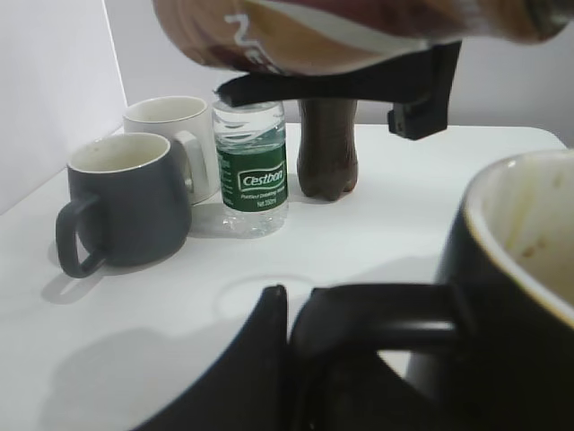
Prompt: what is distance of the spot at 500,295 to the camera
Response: The distance between the lens and the spot at 500,295 is 7.2 centimetres.

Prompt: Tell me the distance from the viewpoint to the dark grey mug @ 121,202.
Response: As far as I can tell, the dark grey mug @ 121,202 is 31.5 centimetres from the camera.

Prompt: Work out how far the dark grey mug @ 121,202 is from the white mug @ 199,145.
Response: The direct distance between the dark grey mug @ 121,202 and the white mug @ 199,145 works out to 10.5 centimetres.

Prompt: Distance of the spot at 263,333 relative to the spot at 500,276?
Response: The distance from the spot at 500,276 to the spot at 263,333 is 4.6 centimetres.

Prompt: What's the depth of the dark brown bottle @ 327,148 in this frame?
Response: From where the picture was taken, the dark brown bottle @ 327,148 is about 40.4 centimetres away.

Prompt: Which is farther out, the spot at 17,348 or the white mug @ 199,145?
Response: Between the spot at 17,348 and the white mug @ 199,145, the object deeper in the scene is the white mug @ 199,145.

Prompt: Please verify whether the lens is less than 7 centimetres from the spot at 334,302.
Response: No

